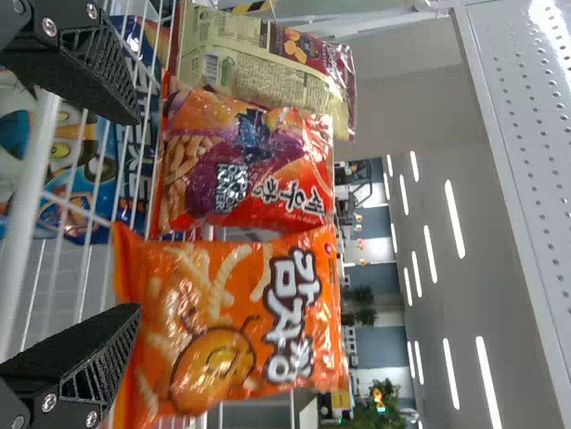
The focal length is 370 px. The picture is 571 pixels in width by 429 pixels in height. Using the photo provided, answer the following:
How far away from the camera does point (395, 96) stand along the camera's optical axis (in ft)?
5.948

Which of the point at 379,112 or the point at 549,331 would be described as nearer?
the point at 549,331

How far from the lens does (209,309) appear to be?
0.280 meters

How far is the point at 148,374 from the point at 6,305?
0.113 m

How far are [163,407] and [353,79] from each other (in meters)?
0.445

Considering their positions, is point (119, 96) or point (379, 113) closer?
point (119, 96)

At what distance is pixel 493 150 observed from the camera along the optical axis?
1.334 ft

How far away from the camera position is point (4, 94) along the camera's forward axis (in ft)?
1.261

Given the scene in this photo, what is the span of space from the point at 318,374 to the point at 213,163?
0.218 meters

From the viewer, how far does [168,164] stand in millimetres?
340

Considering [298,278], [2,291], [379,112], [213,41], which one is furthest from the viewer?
[379,112]

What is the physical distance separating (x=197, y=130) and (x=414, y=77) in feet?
5.276

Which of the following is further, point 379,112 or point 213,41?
point 379,112

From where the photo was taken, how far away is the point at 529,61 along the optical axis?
43.6cm

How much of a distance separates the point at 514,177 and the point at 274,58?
0.989 feet

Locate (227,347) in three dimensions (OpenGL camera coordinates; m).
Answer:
(-0.045, -0.103, -0.283)

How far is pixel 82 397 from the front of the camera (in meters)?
0.117

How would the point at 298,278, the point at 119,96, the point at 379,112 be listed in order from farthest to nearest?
the point at 379,112
the point at 298,278
the point at 119,96

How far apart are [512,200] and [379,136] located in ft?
5.981

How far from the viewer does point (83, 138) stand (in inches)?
15.57

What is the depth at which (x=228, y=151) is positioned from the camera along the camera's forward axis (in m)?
0.350

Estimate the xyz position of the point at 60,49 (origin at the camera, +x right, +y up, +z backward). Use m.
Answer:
(-0.064, 0.047, -0.103)

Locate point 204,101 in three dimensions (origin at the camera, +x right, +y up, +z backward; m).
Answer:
(-0.080, 0.112, -0.362)
